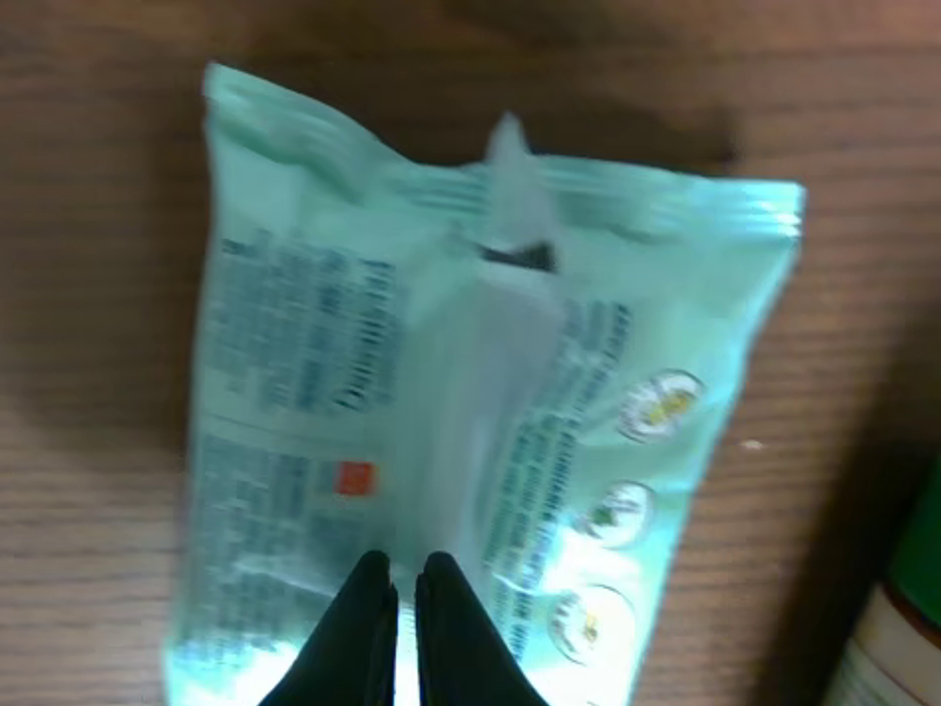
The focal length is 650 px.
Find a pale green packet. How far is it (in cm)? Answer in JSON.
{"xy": [464, 404], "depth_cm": 8.8}
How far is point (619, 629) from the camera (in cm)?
10.3
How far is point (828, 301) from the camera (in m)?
0.11
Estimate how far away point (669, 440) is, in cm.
9.5
